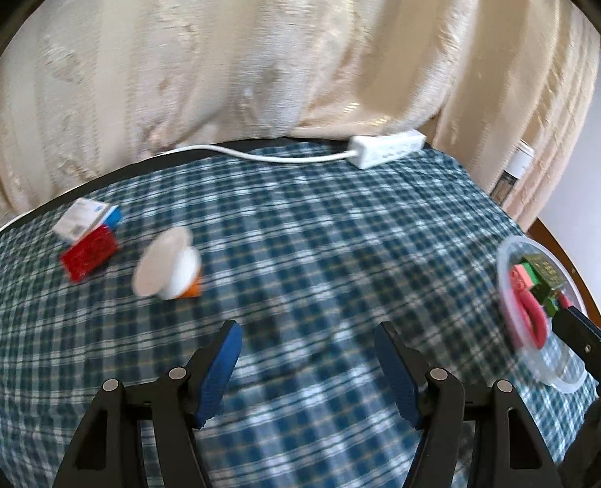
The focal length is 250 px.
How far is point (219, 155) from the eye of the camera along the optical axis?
33.6cm

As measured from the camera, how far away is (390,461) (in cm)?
11.0

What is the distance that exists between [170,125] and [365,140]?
0.926 ft

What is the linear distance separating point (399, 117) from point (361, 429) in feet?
1.19

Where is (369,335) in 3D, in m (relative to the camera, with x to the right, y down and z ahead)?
(0.053, 0.071, 0.177)

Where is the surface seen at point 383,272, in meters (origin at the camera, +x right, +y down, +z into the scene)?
(0.077, 0.026, 0.220)

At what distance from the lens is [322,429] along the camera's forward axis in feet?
0.42

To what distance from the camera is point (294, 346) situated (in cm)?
16.7

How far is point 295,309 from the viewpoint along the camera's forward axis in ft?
0.62

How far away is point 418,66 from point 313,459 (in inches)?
17.35

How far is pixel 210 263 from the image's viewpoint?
0.21 metres

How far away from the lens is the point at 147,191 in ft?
0.91

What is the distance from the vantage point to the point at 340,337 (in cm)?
17.5

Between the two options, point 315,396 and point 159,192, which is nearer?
point 315,396

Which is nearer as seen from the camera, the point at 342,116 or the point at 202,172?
the point at 202,172

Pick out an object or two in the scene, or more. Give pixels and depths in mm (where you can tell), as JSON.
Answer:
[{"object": "white cup", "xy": [170, 270], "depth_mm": 161}, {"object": "red block", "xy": [89, 256]}]

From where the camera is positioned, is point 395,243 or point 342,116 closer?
point 395,243

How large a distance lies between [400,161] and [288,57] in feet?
0.84
